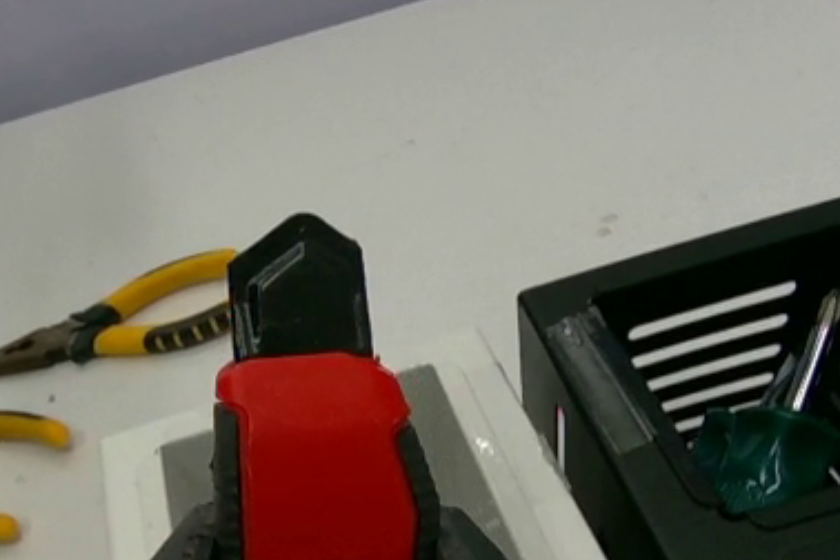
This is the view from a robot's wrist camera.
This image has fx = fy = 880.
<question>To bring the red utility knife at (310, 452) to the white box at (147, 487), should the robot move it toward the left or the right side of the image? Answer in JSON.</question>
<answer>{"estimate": "left"}</answer>
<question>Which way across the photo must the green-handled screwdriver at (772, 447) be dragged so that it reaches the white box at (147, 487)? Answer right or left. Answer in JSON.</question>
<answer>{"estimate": "left"}</answer>
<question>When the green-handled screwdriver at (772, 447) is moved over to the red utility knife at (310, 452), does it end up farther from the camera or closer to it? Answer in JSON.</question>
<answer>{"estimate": "closer"}</answer>
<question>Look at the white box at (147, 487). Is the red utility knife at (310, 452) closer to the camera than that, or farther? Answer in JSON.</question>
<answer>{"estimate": "closer"}</answer>
